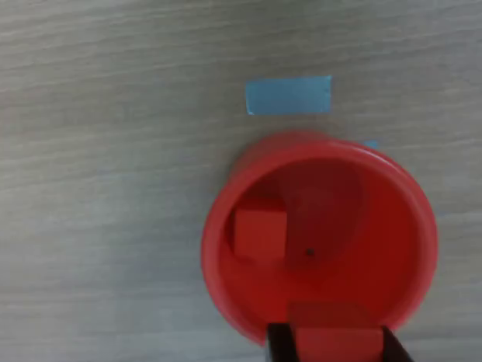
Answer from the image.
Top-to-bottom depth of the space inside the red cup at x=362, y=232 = 70 millimeters
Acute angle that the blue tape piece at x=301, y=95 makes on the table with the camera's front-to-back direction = 88°
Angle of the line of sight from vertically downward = 16°
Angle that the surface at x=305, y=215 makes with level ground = 1°
